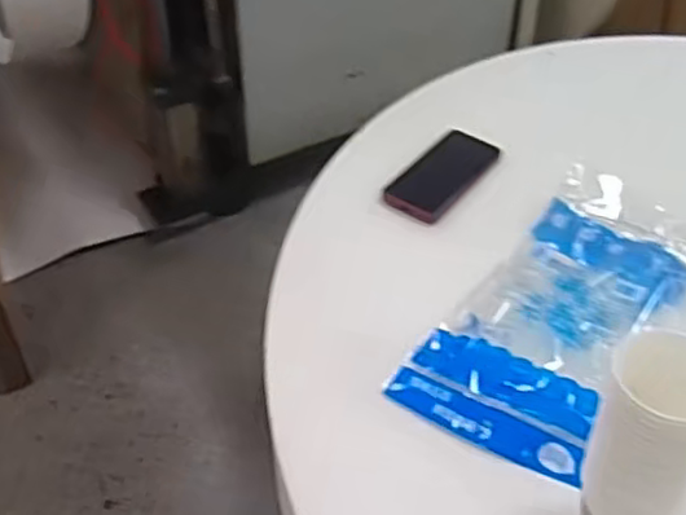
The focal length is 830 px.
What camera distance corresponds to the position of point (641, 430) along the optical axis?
50.8cm

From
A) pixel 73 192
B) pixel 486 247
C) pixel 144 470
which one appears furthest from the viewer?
pixel 73 192

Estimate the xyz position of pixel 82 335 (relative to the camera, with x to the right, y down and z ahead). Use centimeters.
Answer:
(-46.7, 13.9, 156.1)

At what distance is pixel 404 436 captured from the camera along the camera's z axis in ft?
2.43

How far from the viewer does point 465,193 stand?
3.080ft

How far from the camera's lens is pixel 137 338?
5.083ft

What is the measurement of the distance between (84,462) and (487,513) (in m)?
0.86

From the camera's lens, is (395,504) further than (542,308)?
No

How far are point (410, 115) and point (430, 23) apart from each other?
70.5 cm

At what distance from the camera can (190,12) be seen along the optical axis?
1.41 meters

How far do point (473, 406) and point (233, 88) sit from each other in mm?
933

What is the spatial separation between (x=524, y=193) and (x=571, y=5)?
3.377ft

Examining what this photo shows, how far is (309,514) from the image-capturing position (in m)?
0.69

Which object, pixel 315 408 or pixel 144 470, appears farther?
pixel 144 470

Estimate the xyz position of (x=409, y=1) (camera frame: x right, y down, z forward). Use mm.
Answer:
(136, -510, 1616)

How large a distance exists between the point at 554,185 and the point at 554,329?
0.22 m

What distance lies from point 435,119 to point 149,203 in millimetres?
913

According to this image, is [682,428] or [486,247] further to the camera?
[486,247]

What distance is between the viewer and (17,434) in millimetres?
1405

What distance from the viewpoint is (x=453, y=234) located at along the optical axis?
0.89 metres

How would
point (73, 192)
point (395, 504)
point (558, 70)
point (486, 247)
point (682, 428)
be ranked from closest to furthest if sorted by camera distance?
point (682, 428)
point (395, 504)
point (486, 247)
point (558, 70)
point (73, 192)

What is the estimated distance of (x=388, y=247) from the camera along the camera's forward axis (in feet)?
2.88

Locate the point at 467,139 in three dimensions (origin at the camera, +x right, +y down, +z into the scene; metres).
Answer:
(0.157, -0.147, 1.007)
